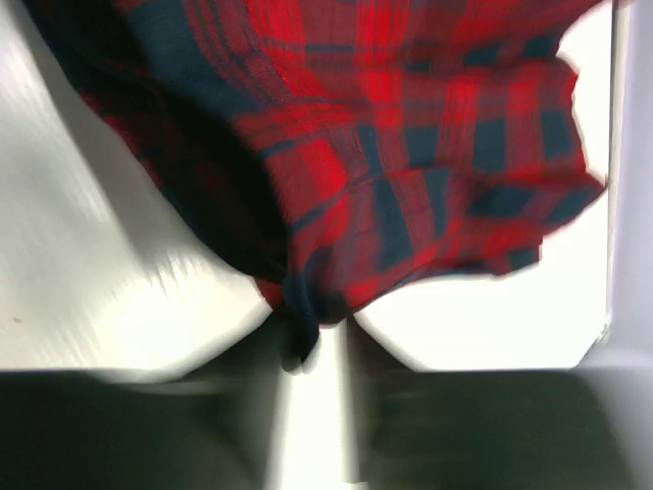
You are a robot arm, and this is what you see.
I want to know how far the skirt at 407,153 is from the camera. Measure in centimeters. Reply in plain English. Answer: From the viewpoint of this photo, the skirt at 407,153 is 25.5 centimeters away.
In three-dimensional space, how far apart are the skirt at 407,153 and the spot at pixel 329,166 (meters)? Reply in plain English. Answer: The distance separating the skirt at 407,153 and the spot at pixel 329,166 is roughly 0.099 meters.
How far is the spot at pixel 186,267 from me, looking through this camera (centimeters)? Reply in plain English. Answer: The estimated depth of the spot at pixel 186,267 from the camera is 19.9 centimeters.
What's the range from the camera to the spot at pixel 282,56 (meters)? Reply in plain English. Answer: In this image, the depth of the spot at pixel 282,56 is roughly 0.190 meters.
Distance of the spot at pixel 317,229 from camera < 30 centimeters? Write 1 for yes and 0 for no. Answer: 1
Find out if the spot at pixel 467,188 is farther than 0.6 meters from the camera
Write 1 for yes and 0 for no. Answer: 0
